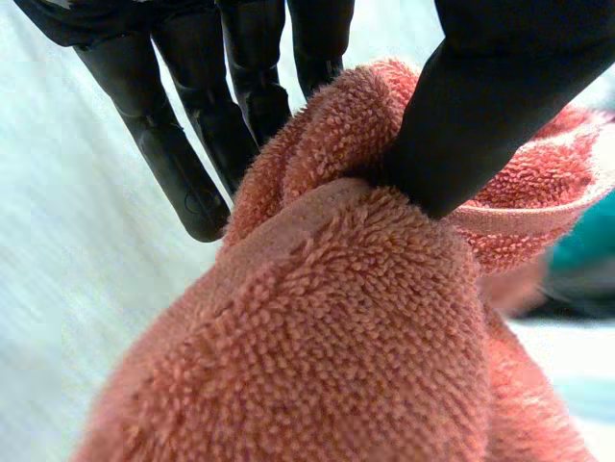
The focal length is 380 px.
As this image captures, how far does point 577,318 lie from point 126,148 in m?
0.717

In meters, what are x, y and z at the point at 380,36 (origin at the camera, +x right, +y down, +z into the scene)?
(0.185, -0.513, 0.971)

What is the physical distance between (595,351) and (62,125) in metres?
0.794

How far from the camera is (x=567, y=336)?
52.2 centimetres

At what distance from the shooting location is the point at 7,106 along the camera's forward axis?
0.529 m

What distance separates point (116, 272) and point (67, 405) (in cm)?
18.4

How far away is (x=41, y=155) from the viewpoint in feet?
1.765

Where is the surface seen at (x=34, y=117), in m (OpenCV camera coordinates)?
(-0.398, -0.169, 0.542)

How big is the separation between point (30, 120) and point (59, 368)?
35.1 cm

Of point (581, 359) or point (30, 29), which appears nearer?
point (581, 359)

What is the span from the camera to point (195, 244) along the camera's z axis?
2.056 ft

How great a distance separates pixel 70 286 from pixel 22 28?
1.286 ft

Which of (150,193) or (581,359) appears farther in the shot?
(150,193)

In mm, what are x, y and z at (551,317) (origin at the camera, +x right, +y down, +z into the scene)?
(357, 122, 551)

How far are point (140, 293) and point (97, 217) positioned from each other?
0.427 ft

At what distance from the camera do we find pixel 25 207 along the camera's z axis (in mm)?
515

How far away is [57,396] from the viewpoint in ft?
1.614

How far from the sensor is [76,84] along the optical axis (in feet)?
1.904

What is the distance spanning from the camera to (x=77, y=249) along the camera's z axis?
0.537 meters

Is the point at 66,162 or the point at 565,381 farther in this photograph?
the point at 66,162

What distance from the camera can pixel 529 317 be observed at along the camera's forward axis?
0.580m
